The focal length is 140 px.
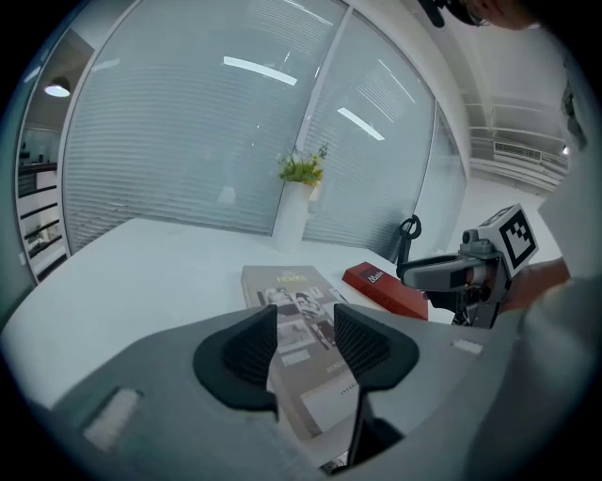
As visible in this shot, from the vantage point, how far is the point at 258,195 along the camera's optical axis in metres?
0.538

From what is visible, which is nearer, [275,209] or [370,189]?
[275,209]

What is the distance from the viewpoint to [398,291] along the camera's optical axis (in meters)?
0.352

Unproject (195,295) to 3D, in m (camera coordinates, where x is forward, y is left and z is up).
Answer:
(0.208, 0.190, -0.103)

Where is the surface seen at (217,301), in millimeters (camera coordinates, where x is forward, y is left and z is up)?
(218, 150, -113)

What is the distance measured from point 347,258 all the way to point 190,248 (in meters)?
0.581

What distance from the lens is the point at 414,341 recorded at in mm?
35

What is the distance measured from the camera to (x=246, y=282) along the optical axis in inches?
9.29

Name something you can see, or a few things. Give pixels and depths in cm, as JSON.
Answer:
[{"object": "blinds", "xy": [189, 142], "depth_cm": 36.5}]

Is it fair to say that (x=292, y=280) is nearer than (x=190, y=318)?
No

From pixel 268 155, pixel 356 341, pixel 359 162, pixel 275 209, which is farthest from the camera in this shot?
pixel 359 162

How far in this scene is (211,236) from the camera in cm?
42.8

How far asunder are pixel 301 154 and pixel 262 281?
52.8 centimetres

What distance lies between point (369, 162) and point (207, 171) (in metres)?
0.780

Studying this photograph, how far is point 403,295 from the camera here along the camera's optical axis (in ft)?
1.105

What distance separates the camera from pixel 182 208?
435mm

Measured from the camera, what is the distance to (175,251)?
0.291 m

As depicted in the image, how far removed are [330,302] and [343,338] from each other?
0.178 m
